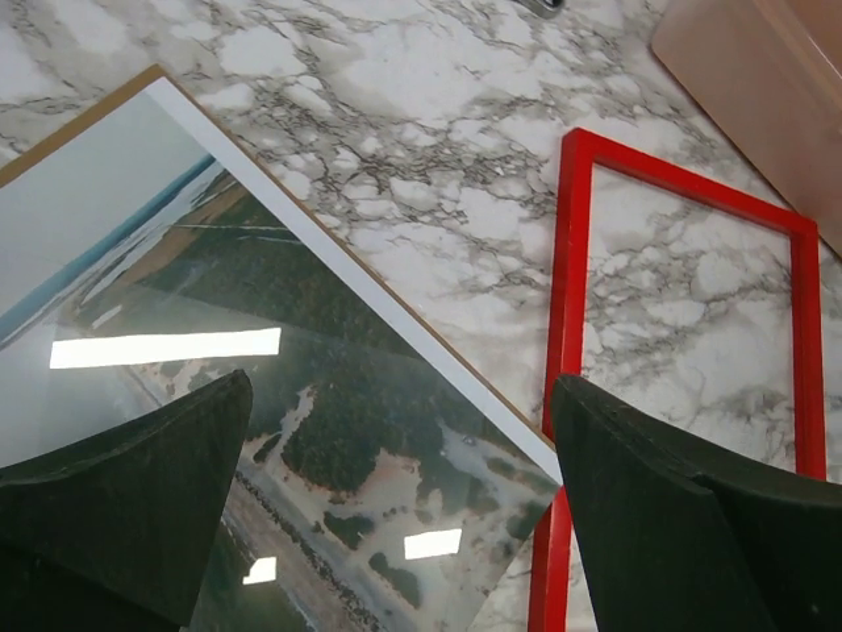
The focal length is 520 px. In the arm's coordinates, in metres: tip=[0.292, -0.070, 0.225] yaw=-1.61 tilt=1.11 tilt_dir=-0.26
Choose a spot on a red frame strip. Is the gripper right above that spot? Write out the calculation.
Red frame strip: pixel (586, 150)
Spot straight below the gripper: (289, 405)
Error right in the picture ≈ 0.239 m
Error up in the picture ≈ 0.219 m
Picture right, in the arm's axes = (cos(yaw), sin(yaw)) = (cos(-1.61), sin(-1.61)) = (-0.039, -0.999)
Picture up, in the arm's axes = (-sin(yaw), cos(yaw)) = (0.999, -0.039)
Move = error right * picture right + error up * picture up = 0.239 * (-0.039, -0.999) + 0.219 * (0.999, -0.039) = (0.209, -0.247) m
Target = tip + move = (0.292, -0.070) + (0.209, -0.247) = (0.501, -0.317) m
Length of the move = sqrt(0.209^2 + (-0.247)^2) = 0.324 m
Lined up (within 0.02 m)? 0.324 >= 0.02, so no
